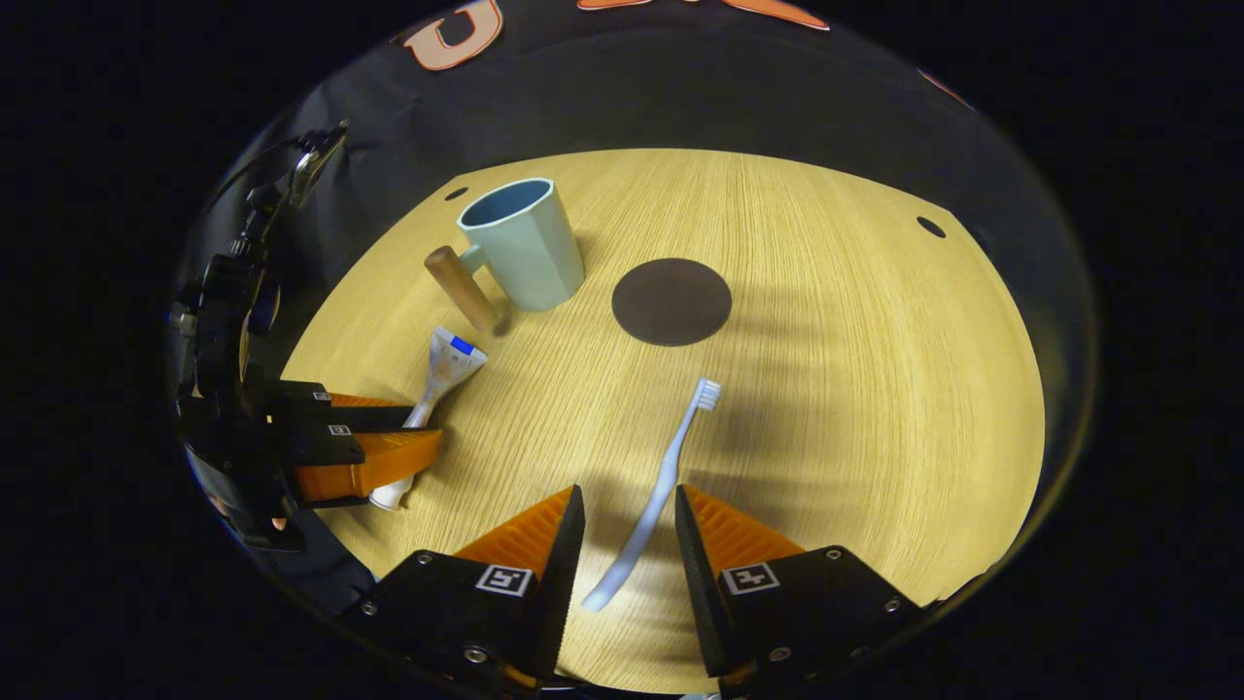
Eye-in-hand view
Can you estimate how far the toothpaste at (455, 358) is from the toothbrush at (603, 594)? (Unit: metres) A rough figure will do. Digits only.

0.19

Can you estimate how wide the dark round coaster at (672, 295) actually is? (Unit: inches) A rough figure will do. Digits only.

3

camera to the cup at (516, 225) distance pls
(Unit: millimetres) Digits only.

152

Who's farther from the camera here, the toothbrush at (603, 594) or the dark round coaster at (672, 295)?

dark round coaster

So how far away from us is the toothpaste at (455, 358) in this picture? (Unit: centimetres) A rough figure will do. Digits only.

19

